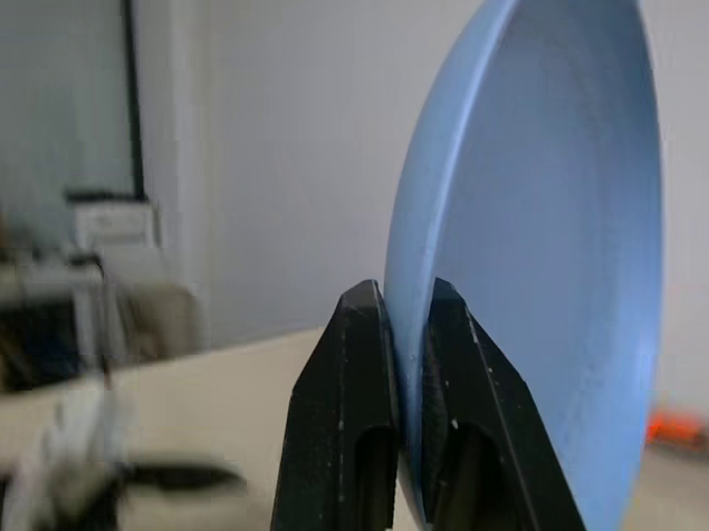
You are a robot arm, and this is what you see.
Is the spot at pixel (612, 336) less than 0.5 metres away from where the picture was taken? yes
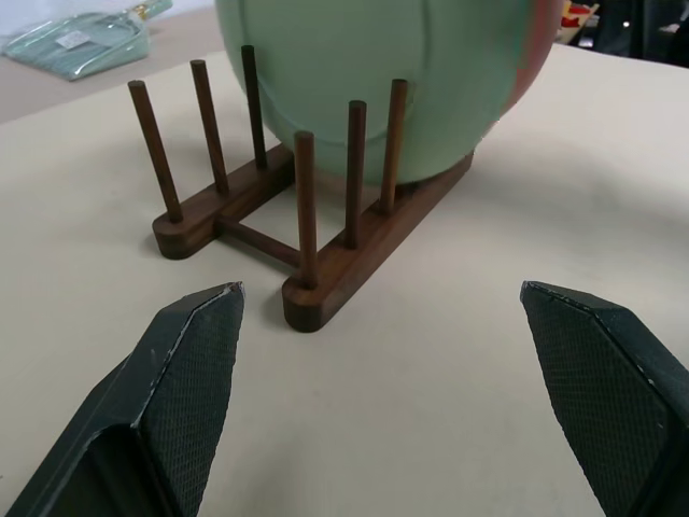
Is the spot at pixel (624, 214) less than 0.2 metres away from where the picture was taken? no
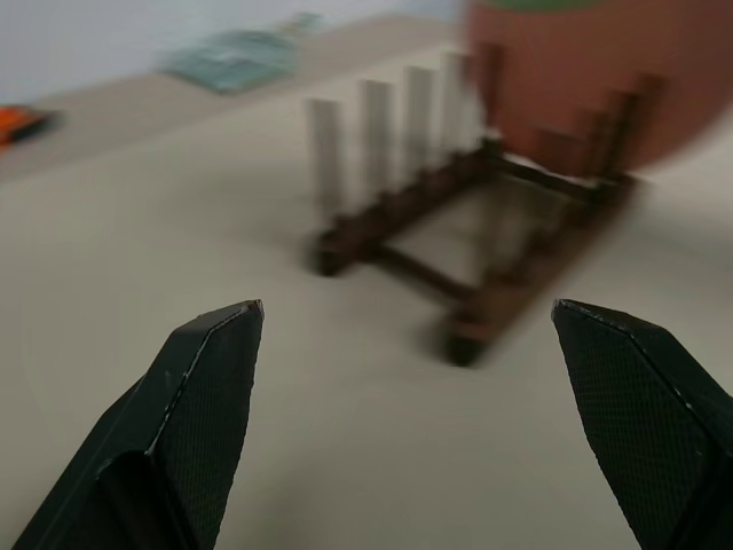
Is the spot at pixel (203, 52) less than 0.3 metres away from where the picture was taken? no
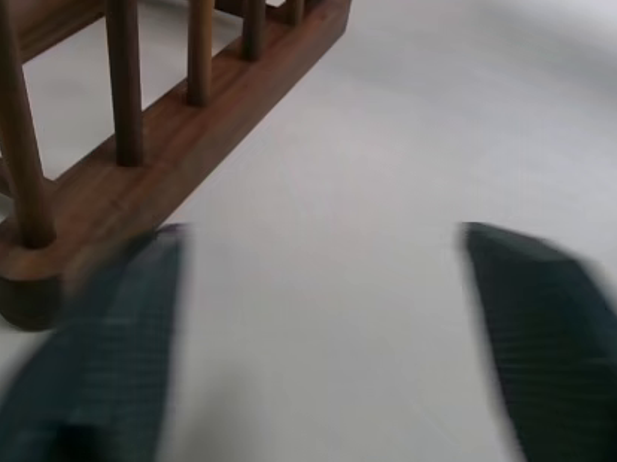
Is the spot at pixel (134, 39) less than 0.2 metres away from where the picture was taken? yes
